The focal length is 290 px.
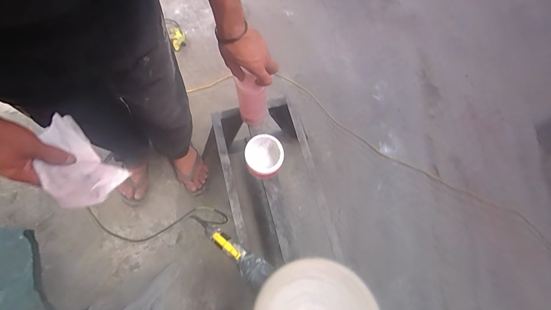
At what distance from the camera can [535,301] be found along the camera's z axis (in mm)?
953

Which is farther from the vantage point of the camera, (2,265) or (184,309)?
(184,309)

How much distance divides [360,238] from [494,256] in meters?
0.46

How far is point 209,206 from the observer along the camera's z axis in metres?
1.08

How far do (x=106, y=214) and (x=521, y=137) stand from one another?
1665 millimetres

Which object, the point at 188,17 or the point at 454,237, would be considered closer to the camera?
the point at 454,237

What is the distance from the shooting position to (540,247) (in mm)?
1015

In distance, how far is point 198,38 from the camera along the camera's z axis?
1295mm

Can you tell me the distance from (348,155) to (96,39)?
916 millimetres

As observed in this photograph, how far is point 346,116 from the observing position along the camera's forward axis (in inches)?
47.63

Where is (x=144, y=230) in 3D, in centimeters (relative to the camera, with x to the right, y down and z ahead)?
(-47.9, 27.7, 104.6)

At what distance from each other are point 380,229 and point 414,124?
1.487ft

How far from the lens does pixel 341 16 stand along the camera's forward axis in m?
1.37

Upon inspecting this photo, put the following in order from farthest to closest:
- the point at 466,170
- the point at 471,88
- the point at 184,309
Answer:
the point at 471,88 → the point at 466,170 → the point at 184,309

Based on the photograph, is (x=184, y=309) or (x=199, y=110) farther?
(x=199, y=110)

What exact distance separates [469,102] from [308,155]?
0.88 meters

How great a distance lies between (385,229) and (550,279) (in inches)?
21.91

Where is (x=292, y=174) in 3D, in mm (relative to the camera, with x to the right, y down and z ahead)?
(65, 77, 1130)

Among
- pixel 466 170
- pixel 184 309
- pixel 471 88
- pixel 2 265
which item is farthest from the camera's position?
pixel 471 88

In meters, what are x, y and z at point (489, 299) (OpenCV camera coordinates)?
(0.713, 0.481, 0.956)

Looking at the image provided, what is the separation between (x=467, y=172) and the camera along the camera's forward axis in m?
1.11

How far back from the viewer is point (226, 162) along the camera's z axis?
810 mm

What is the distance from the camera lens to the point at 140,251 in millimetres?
1022
